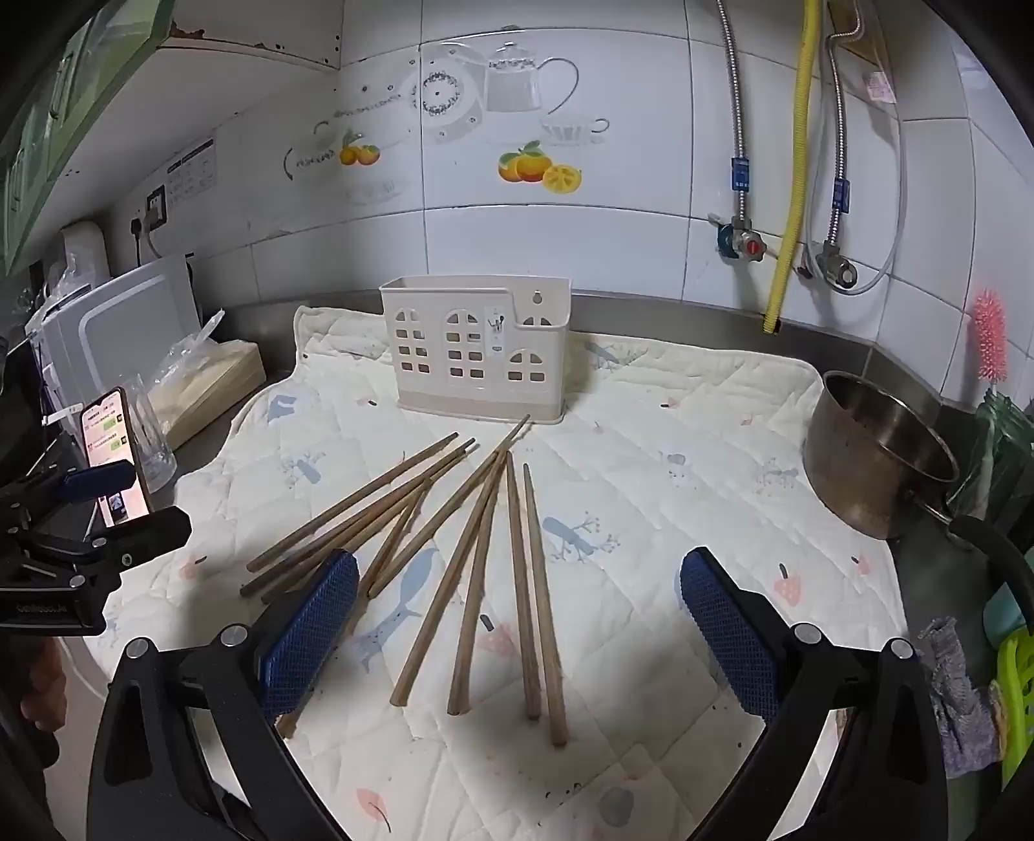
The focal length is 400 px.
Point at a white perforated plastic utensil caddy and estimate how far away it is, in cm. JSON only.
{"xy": [475, 343], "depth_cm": 38.2}
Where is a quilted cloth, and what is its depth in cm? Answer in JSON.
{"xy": [673, 451], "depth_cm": 37.7}
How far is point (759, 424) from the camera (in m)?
0.416
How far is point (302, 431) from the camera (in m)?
0.412
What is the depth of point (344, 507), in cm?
31.5
